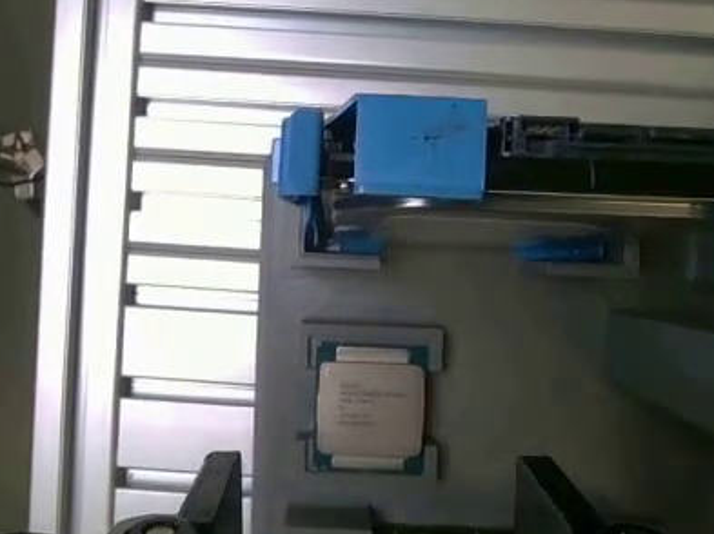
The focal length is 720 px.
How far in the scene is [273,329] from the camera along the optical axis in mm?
296

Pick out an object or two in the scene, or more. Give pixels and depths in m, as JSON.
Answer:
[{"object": "hard drive", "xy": [558, 173], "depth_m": 0.149}, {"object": "cpu", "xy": [373, 407], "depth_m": 0.284}]

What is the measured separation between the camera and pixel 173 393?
0.305m

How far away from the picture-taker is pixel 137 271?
0.302 metres

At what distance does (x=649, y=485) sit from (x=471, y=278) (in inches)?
4.46

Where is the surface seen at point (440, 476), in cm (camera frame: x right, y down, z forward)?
(3.5, 8.7, 29.9)

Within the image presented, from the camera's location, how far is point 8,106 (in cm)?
107.8

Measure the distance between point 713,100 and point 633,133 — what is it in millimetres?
188

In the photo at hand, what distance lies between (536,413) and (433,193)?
184mm

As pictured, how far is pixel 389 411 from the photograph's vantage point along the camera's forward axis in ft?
0.933

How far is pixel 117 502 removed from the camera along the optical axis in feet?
0.991

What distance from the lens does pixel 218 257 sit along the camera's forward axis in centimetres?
30.3

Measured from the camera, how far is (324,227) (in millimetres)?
260

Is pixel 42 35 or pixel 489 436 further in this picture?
pixel 42 35

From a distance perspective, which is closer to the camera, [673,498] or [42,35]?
[673,498]

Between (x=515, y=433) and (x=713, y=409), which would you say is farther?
(x=515, y=433)

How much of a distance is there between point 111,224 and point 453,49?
16.3 centimetres

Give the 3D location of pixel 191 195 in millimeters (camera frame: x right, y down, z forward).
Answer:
(-71, -31, 303)
